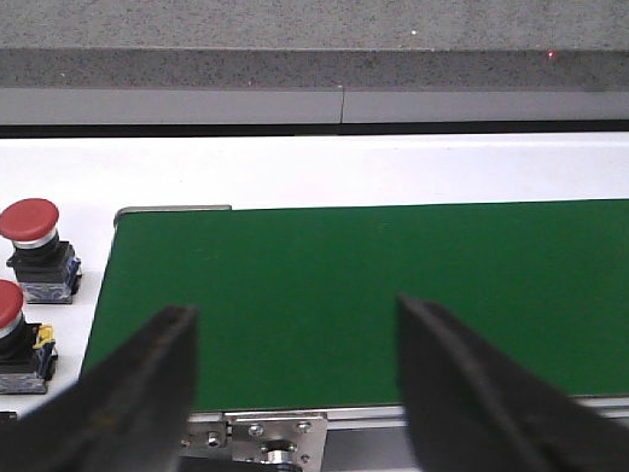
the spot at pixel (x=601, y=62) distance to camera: 0.544 m.
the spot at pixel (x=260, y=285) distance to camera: 0.362 m.
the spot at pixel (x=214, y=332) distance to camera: 0.336 m.
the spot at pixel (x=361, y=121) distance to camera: 0.591 m.
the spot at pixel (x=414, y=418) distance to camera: 0.111 m.
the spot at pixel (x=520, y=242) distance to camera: 0.397 m.
